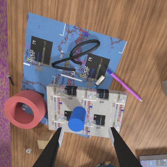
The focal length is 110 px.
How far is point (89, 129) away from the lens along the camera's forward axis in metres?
0.354

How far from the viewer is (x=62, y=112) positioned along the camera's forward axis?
13.60 inches

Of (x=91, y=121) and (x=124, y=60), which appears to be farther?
(x=91, y=121)

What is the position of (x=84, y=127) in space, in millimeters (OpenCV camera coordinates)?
(5, 138, 353)

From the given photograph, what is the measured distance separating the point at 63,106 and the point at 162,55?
0.299 metres

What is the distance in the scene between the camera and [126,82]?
0.314 meters

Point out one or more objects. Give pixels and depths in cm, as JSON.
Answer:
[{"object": "battery", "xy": [98, 82], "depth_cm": 31.3}, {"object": "cylinder", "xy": [77, 119], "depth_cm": 27.8}, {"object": "bolt", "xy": [10, 80], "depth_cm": 35.1}, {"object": "pen", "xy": [124, 84], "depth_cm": 30.9}, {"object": "book", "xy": [94, 104], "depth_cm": 32.3}]

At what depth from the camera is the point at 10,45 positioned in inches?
12.69

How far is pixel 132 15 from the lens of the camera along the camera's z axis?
0.261m

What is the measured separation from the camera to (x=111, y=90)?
322 mm

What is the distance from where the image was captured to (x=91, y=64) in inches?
12.21

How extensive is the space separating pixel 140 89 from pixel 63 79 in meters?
0.223

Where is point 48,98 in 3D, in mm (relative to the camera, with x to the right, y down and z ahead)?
(-104, 44, 335)

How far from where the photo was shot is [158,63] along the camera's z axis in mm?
287

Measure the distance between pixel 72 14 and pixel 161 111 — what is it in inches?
14.35

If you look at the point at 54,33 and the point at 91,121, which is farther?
the point at 91,121

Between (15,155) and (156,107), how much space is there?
22.50 inches
